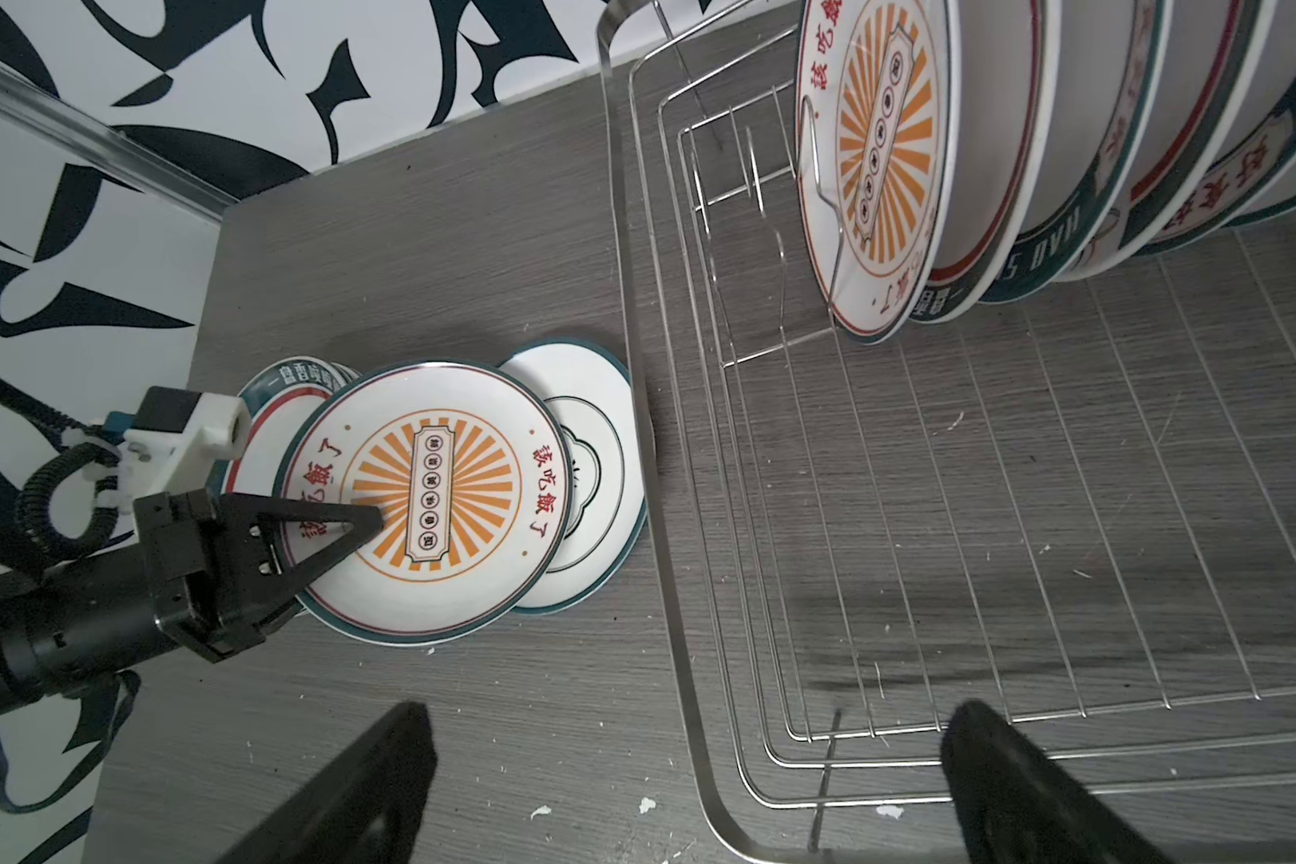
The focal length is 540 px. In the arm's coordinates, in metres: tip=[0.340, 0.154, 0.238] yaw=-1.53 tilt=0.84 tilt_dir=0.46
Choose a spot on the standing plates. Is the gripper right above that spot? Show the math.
Standing plates: at (1123, 103)
Going straight down, the gripper lands at: (860, 632)
Error right in the image ≈ 0.114 m
Error up in the image ≈ 0.162 m
Image right, in the arm's axes = (cos(yaw), sin(yaw)) = (cos(-1.53), sin(-1.53)) = (0.041, -0.999)
Image up, in the arm's axes = (-sin(yaw), cos(yaw)) = (0.999, 0.041)
Move = error right × image right + error up × image up = 0.114 × (0.041, -0.999) + 0.162 × (0.999, 0.041) = (0.167, -0.107) m
Target = tip + move = (0.340, 0.154) + (0.167, -0.107) = (0.507, 0.047) m
Distance to move = √(0.167² + (-0.107)²) = 0.198 m
Lined up (within 0.02 m)? 0.198 ≥ 0.02, so no
